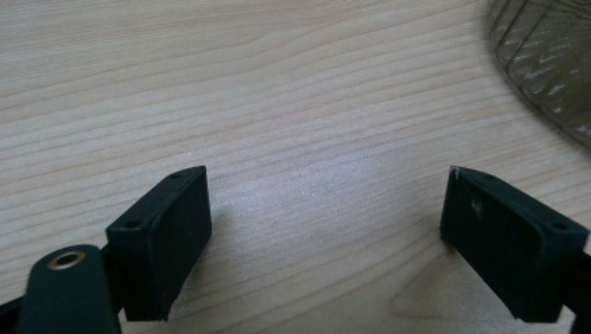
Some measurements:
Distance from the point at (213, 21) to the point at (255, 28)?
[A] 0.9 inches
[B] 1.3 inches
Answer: A
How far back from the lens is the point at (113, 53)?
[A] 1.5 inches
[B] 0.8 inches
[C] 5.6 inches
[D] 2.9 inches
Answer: C
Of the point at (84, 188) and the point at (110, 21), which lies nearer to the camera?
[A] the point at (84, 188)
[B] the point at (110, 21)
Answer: A
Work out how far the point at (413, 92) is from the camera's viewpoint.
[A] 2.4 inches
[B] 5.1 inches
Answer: B
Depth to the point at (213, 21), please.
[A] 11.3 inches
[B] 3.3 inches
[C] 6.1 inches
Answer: C
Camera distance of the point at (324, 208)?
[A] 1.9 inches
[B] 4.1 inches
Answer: B
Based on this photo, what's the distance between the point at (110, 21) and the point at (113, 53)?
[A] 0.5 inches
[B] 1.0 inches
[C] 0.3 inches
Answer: B
